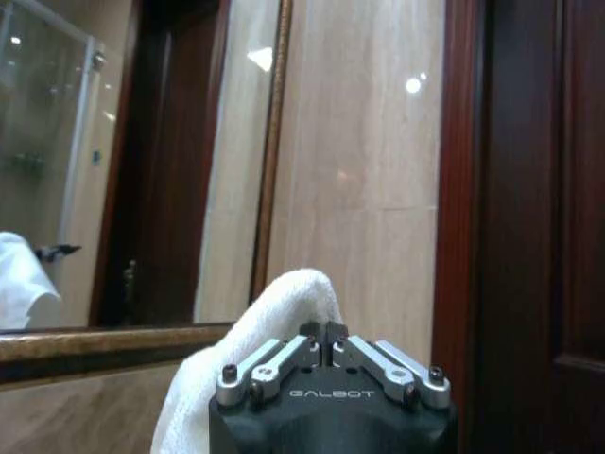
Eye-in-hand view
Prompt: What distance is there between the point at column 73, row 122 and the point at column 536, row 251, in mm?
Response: 2136

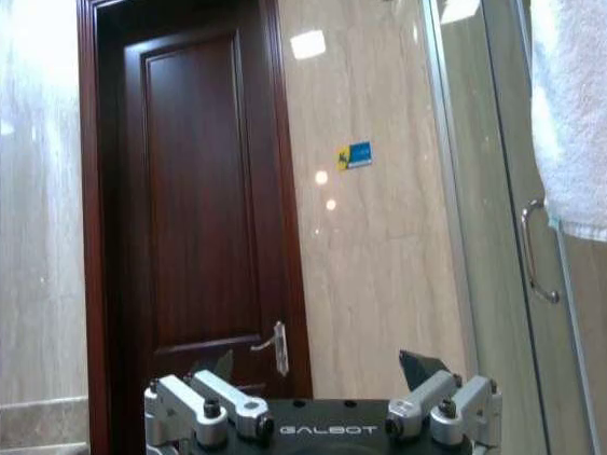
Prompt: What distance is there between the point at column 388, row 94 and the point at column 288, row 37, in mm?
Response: 416

